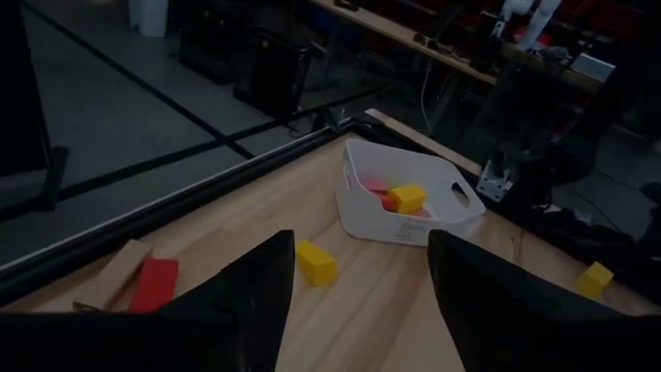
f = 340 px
Quick question, how long is the yellow block at 317,262? Measure in centimeters. Answer in JSON.
Answer: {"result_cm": 5.8}
For the red block at 159,272 and the yellow block at 317,262, which is farther from the camera? Answer in JSON.
Answer: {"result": "yellow block"}
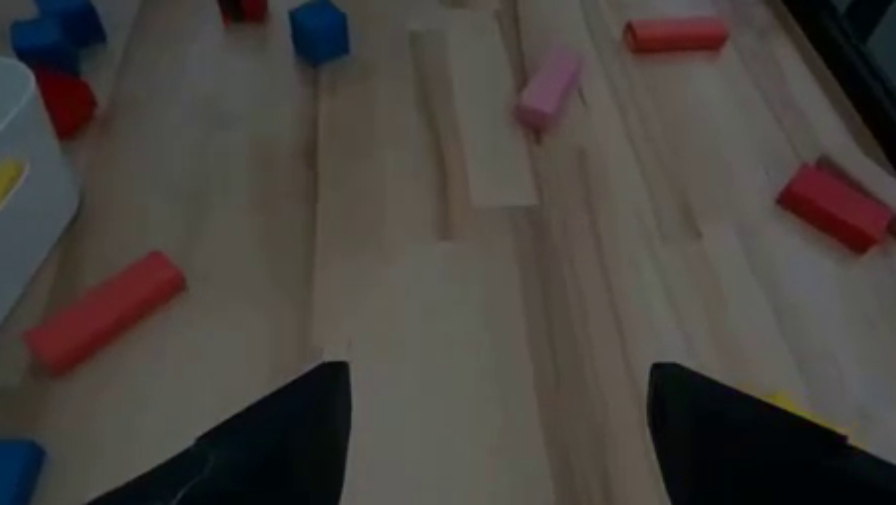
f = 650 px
For the orange-red bar at 651,34 and the red block at 132,294, which is farther from the camera? Answer in JSON.
Answer: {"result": "orange-red bar"}
